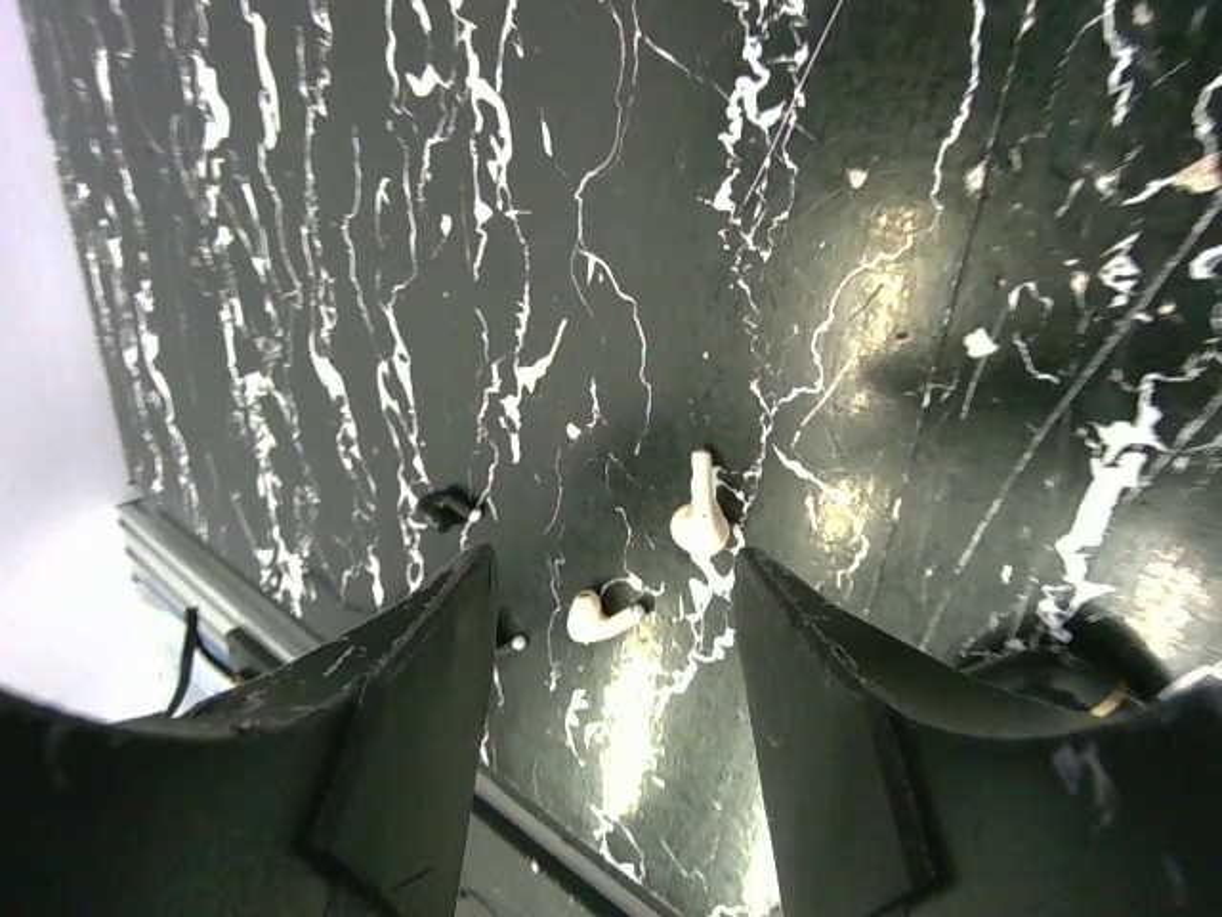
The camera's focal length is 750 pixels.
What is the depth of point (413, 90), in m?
0.26
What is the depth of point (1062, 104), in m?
0.15
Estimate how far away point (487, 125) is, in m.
0.25
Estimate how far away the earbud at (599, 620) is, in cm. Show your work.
True span ≈ 2.3 cm
Edge pixels: (570, 612), (629, 629)
Span in pixels = √((629 - 570)² + (629 - 612)²) = 61 px
Depth = focal length × true span / span in pixels = 750 × 2.3 / 61 = 28.3 cm
